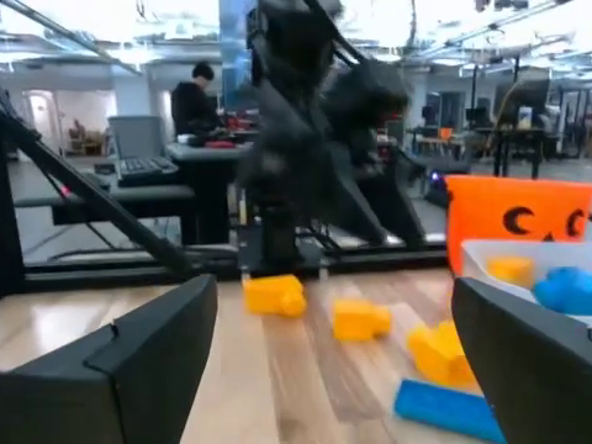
Compute the depth of pixel (168, 194) in camera coordinates. Answer in a sentence.
=> The depth of pixel (168, 194) is 91.3 centimetres.
How far are pixel (566, 386) and pixel (529, 206) from each other? Answer in a sentence.
=> The direct distance between pixel (566, 386) and pixel (529, 206) works out to 43.5 centimetres.
How much is the distance from pixel (234, 144) to pixel (168, 194)? Answer in a sentence.
=> Going straight from pixel (234, 144) to pixel (168, 194) covers 25.7 centimetres.
depth of pixel (529, 206)
Answer in a sentence.
=> In camera coordinates, pixel (529, 206) has a depth of 44.3 centimetres.
what is distance of pixel (566, 386) to the camera
Answer in a sentence.
=> In this image, the depth of pixel (566, 386) is roughly 6.7 centimetres.
